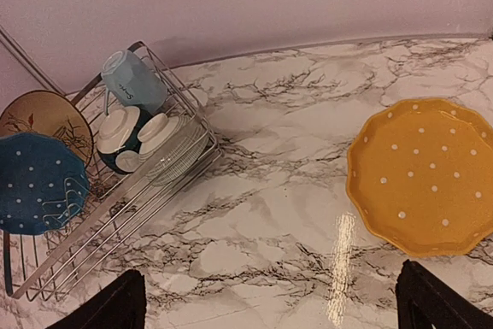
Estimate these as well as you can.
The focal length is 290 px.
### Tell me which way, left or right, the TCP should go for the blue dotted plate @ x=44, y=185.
left

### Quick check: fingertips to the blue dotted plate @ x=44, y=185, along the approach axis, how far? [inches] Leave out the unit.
8.9

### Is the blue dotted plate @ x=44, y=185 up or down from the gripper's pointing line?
down

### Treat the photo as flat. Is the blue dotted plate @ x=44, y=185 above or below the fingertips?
above

